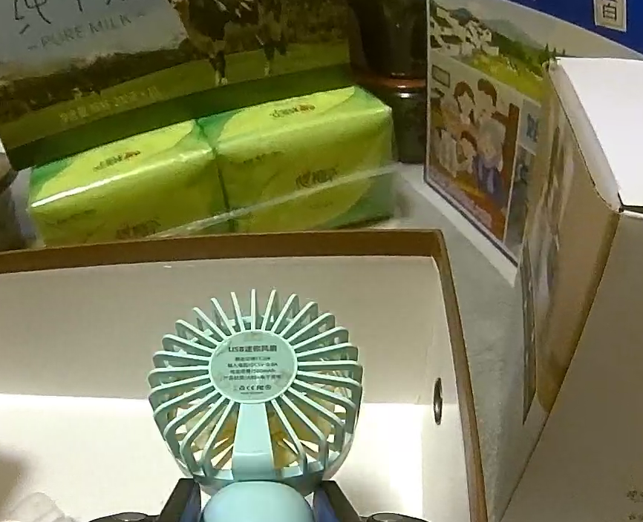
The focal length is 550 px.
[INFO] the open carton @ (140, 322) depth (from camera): 0.27 m
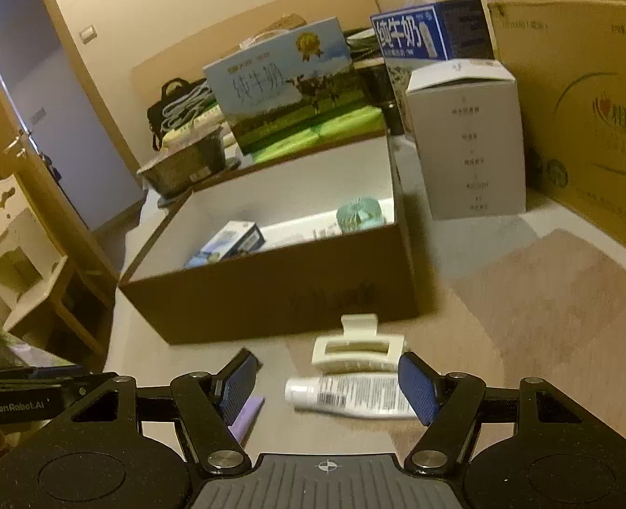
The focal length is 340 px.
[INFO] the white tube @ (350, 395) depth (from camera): 0.28 m
